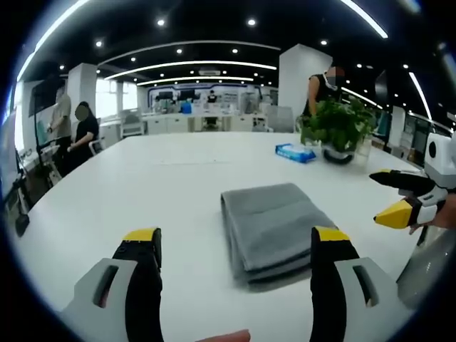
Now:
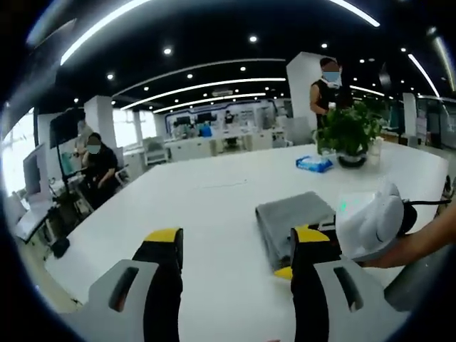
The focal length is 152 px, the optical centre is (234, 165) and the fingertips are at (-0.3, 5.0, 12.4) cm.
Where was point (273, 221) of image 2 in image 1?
[242, 213]
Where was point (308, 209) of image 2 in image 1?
[286, 203]
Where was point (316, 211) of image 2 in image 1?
[295, 206]
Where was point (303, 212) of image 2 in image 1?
[279, 206]
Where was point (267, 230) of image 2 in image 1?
[232, 224]
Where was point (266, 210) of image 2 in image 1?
[233, 198]
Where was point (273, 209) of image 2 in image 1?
[242, 198]
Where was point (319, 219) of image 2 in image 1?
[299, 217]
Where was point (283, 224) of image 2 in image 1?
[253, 218]
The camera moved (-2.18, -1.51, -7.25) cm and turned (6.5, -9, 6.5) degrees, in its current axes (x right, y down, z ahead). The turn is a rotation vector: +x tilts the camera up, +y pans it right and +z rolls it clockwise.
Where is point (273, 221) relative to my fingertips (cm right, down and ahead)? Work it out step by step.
In image 1: (242, 213)
Lens distortion: too large to triangulate
Depth ≈ 29.7 cm
Right of the camera ≈ 8.4 cm
Down from the camera ≈ 11.9 cm
From the fingertips = (right, down, depth) − fingertips = (8.4, 11.9, 29.7) − (-0.3, 5.0, 12.4) = (8.7, 6.9, 17.3) cm
Is that point where the fingertips would close? no
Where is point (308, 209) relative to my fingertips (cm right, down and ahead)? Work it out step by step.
In image 1: (286, 203)
Lens distortion: too large to triangulate
Depth ≈ 30.3 cm
Right of the camera ≈ 17.0 cm
Down from the camera ≈ 10.2 cm
From the fingertips = (right, down, depth) − fingertips = (17.0, 10.2, 30.3) − (-0.3, 5.0, 12.4) = (17.3, 5.2, 17.9) cm
Is that point where the fingertips would close? no
